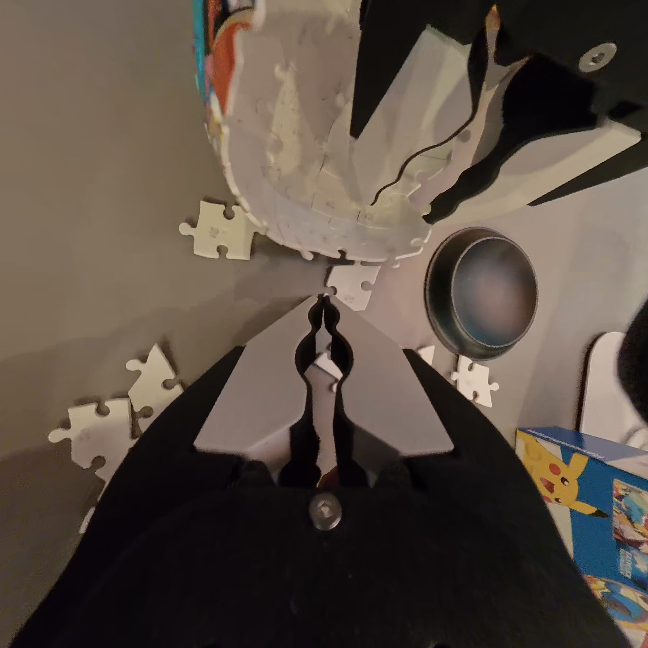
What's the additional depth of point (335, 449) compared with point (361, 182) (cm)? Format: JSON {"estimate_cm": 3.5}
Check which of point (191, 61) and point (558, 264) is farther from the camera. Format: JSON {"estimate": "point (558, 264)"}
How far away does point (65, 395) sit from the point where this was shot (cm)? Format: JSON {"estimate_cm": 12.0}
